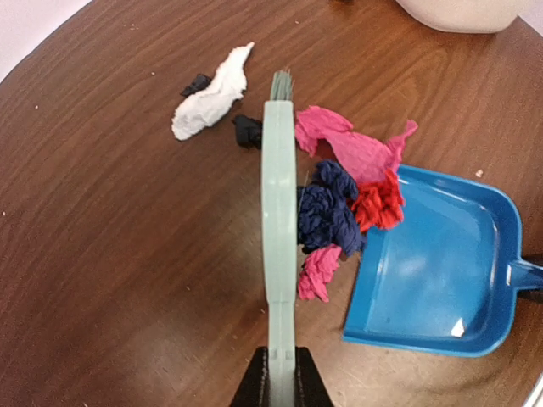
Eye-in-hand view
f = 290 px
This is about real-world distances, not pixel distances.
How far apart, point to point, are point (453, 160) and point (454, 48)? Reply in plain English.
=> distance from point (453, 160) to point (454, 48) is roughly 150 mm
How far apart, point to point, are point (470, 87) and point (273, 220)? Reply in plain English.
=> distance from point (470, 87) to point (273, 220) is roughly 275 mm
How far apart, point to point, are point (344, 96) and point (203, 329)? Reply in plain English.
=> distance from point (344, 96) to point (203, 329) is roughly 207 mm
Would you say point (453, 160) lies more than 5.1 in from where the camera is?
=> Yes.
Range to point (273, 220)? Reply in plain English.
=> From the lens, point (273, 220) is about 82 mm away.
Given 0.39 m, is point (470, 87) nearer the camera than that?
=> Yes.
